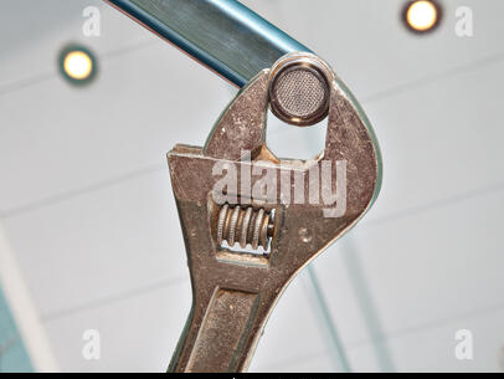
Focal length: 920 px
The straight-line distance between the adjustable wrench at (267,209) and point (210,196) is 2.2 centimeters.
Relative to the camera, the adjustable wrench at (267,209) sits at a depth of 33.7 centimeters.
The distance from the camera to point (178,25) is 34.2 centimeters.
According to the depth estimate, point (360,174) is 33.8 centimeters from the camera.
